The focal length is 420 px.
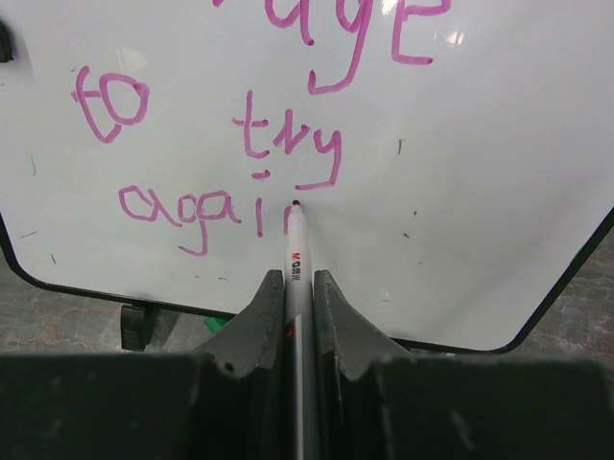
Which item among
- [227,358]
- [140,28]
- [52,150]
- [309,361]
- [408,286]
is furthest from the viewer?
[408,286]

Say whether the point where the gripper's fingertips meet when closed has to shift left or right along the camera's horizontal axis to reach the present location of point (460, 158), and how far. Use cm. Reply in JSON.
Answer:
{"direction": "right", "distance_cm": 6.4}

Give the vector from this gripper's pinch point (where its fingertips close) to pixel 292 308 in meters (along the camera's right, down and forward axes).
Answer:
(-0.003, 0.005, -0.028)

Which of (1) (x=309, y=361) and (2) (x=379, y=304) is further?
(2) (x=379, y=304)

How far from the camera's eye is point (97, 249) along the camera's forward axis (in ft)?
0.70

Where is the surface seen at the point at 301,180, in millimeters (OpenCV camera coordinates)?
(-2, -21, 181)

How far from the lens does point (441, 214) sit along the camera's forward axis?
18.5 centimetres

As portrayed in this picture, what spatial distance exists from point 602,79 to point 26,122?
0.748 feet

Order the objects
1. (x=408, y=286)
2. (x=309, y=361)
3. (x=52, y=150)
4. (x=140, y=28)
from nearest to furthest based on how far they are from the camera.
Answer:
(x=309, y=361) → (x=140, y=28) → (x=52, y=150) → (x=408, y=286)

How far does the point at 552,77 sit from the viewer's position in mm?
149

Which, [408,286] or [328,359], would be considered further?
[408,286]

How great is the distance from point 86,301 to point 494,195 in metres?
0.24

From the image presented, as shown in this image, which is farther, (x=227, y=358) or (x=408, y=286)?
(x=408, y=286)

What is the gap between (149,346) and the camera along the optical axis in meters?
0.25

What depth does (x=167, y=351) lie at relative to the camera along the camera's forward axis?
256mm

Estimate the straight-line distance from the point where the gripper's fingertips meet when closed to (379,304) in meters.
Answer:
0.08

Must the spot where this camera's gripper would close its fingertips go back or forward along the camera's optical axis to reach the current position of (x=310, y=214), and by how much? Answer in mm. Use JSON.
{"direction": "forward", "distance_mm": 41}

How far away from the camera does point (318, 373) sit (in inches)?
3.58

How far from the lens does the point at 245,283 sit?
0.720ft

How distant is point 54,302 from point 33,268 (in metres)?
0.04

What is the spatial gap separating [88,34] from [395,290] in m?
0.17

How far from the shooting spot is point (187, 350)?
25.7cm

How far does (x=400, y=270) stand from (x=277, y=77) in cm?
10.9

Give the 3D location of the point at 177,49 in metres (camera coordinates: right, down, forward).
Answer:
(-0.048, -0.067, 0.153)

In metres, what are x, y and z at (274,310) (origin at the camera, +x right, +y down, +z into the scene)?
(-0.008, 0.020, 0.104)

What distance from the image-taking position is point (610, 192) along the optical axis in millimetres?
174
